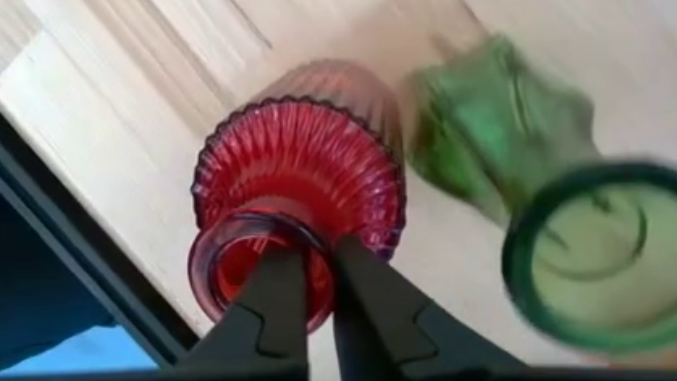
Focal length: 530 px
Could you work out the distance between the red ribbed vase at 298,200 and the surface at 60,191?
0.182 m

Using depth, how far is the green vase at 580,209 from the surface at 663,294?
0.021 m

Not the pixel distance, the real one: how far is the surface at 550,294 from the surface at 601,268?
0.012 m

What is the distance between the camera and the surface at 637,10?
0.199 m

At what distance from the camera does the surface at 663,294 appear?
0.099 m

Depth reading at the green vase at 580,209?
0.096 m

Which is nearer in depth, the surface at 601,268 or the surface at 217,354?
the surface at 217,354

